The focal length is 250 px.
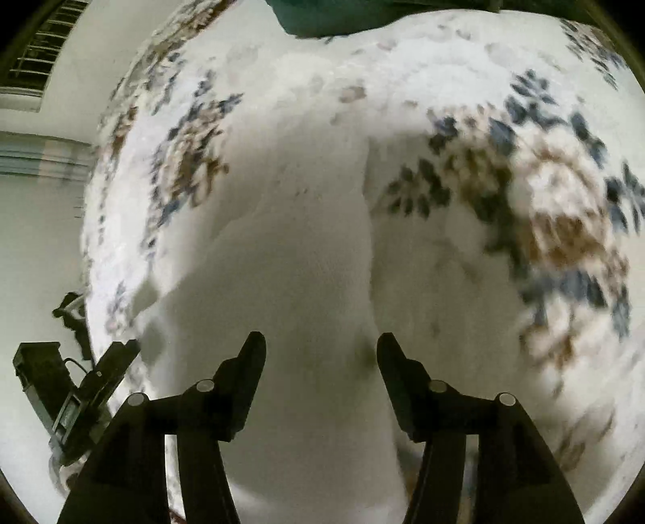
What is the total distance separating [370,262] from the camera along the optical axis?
0.13 m

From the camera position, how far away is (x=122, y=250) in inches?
11.25

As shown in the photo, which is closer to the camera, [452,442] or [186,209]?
[452,442]

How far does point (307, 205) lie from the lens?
0.15 m

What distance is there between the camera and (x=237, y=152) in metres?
0.18

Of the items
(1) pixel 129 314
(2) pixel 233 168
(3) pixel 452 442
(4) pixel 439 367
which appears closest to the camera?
(3) pixel 452 442

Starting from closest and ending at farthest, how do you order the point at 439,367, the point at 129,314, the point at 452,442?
the point at 452,442 → the point at 439,367 → the point at 129,314

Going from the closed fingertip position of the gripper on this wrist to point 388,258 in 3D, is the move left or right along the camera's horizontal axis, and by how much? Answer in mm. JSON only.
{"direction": "right", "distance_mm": 36}

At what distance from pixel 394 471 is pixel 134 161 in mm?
491

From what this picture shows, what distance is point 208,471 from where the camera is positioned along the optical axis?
0.133 feet

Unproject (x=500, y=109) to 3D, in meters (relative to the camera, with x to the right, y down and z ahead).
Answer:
(0.111, -0.102, 0.096)

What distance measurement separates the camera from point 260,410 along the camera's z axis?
0.513ft

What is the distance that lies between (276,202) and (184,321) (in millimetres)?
136

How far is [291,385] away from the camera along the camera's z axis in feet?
0.48

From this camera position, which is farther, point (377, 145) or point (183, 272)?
point (183, 272)

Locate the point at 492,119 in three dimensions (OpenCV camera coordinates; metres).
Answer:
(0.103, -0.093, 0.099)

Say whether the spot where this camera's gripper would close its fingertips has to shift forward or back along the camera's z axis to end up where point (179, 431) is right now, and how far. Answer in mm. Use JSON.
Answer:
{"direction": "back", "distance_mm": 77}

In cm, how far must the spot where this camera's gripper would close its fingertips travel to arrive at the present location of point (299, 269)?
4.7

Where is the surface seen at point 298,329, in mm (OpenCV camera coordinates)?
(-13, 33, 148)

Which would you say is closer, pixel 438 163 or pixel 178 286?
pixel 438 163

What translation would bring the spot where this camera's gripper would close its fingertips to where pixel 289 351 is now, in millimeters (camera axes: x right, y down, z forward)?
(-20, 10, 20)

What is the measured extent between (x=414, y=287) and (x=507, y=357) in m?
0.07

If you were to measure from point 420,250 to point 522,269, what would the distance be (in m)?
0.06

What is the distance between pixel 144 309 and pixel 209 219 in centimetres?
15.5

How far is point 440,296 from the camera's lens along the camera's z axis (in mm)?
118

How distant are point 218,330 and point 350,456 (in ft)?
0.43

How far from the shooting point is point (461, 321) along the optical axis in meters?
0.11
